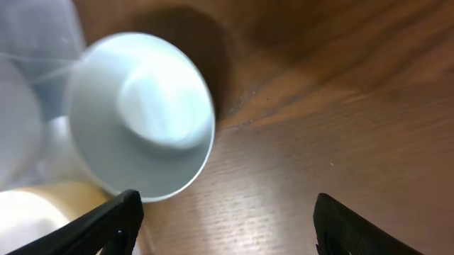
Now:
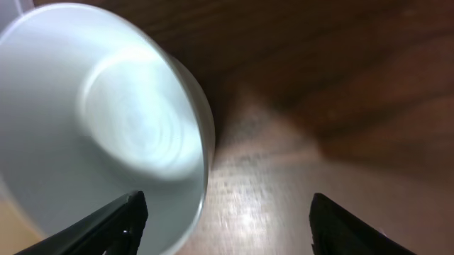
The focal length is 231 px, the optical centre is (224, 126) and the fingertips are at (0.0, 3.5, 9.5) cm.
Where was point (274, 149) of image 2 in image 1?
[255, 116]
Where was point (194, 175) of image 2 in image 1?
[202, 143]
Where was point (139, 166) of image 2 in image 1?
[162, 142]
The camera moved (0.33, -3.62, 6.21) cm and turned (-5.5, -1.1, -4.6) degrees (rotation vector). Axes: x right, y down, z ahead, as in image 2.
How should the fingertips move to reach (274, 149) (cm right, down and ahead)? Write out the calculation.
In image 1: (255, 116)
Lens distortion: small
Corrected for the turn = (255, 116) rotated by (5.5, 1.1, 4.6) degrees = (261, 96)
Disparity in y = 96 - 149 = -53 px
Pixels from centre = 96 - 126 = -30 px
Depth = (focal length * move down - pixels from centre * move ahead) / disparity = (231 * (-3.62) - (-30) * 6.21) / (-53) = (-836.22 - (-186.3)) / (-53) = -649.92 / (-53) = 12.3 cm
Right of the camera = (x - centre x) * depth / focal length = (274 - 224) * 12.3 / 231 = 2.7 cm
Down from the camera = (y - centre y) * depth / focal length = (149 - 126) * 12.3 / 231 = 1.2 cm
From the fingertips = (right, down, depth) - fingertips = (2.7, 1.2, 12.3) - (0.0, 3.5, 9.5) = (2.7, -2.3, 2.8) cm
Would closing now pinch that exact spot? no
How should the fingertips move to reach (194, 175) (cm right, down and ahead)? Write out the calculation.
In image 1: (202, 143)
Lens distortion: small
Corrected for the turn = (202, 143) rotated by (5.5, 1.1, 4.6) degrees = (206, 119)
Disparity in y = 119 - 175 = -56 px
Pixels from centre = 119 - 126 = -7 px
Depth = (focal length * move down - pixels from centre * move ahead) / disparity = (231 * (-3.62) - (-7) * 6.21) / (-56) = (-836.22 - (-43.47)) / (-56) = -792.75 / (-56) = 14.2 cm
Right of the camera = (x - centre x) * depth / focal length = (194 - 224) * 14.2 / 231 = -1.8 cm
Down from the camera = (y - centre y) * depth / focal length = (175 - 126) * 14.2 / 231 = 3.0 cm
From the fingertips = (right, down, depth) - fingertips = (-1.8, 3.0, 14.2) - (0.0, 3.5, 9.5) = (-1.8, -0.5, 4.7) cm
Would closing now pinch that exact spot? no
